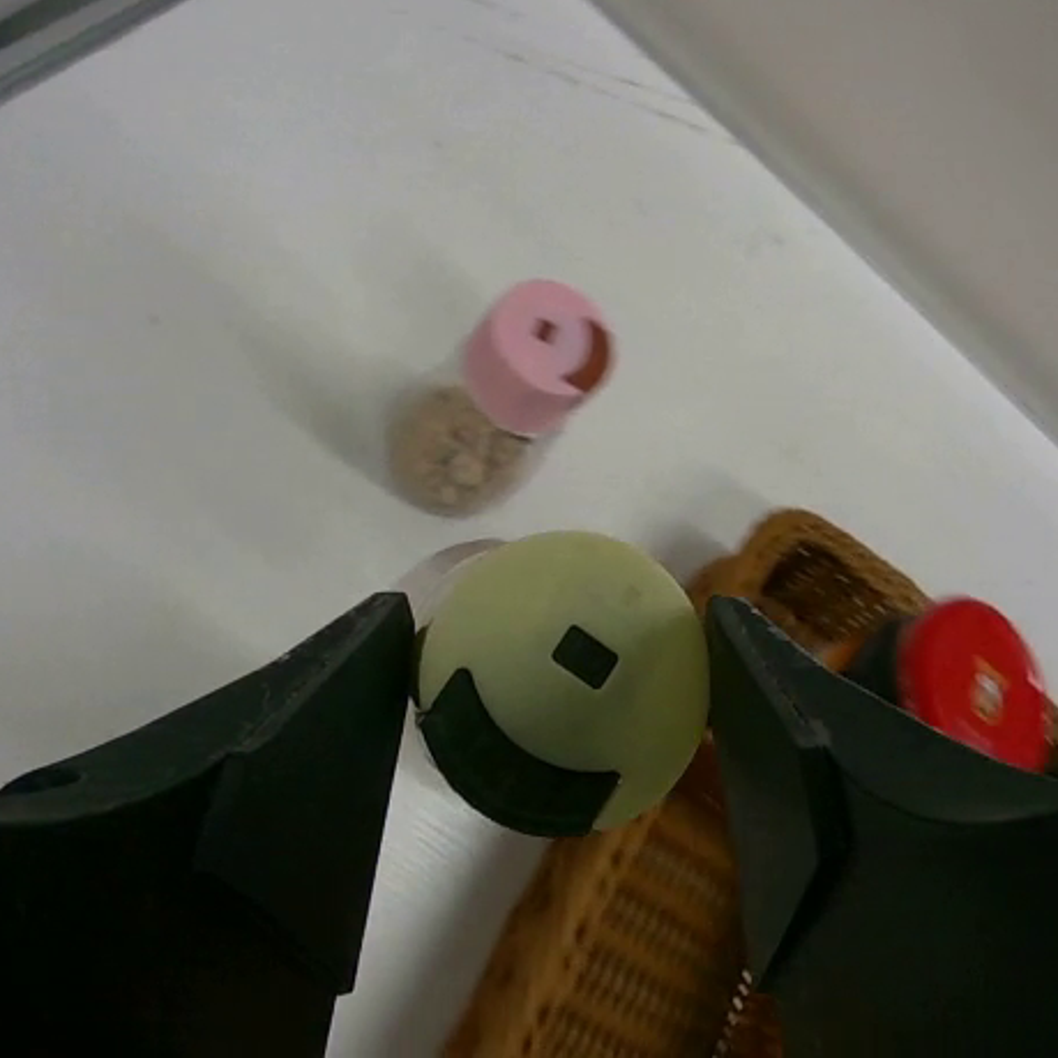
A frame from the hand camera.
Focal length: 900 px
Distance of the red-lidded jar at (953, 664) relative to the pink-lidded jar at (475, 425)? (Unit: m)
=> 0.187
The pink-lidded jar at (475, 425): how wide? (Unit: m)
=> 0.047
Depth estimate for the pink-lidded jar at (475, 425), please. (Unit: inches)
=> 13.2
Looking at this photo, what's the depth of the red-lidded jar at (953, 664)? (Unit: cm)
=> 30.0
